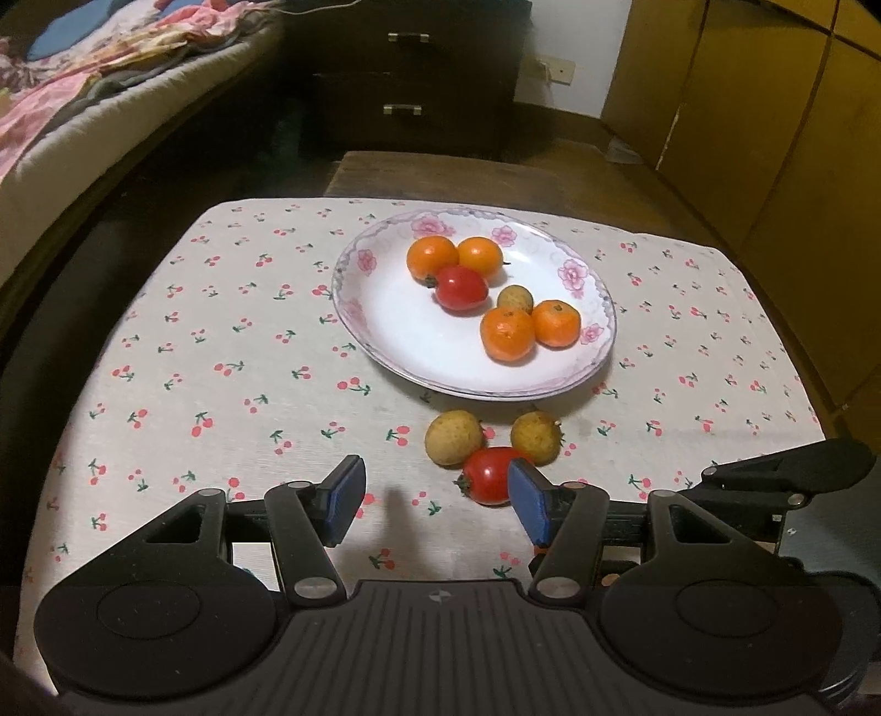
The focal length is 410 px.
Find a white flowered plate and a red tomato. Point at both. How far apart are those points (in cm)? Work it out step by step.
White flowered plate: at (396, 319), depth ≈ 26.5 cm
Red tomato: at (482, 481), depth ≈ 19.0 cm
Offset in the image plane ≈ 9.8 cm
Depth offset = 26.5 − 19.0 = 7.5 cm
Total distance = √(offset in the image plane² + depth offset²) = √(9.8² + 7.5²) = 12.3 cm
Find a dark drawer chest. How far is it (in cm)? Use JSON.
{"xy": [399, 75], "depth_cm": 80.1}
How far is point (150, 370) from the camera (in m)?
0.221
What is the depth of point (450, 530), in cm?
19.3
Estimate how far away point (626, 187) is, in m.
1.116
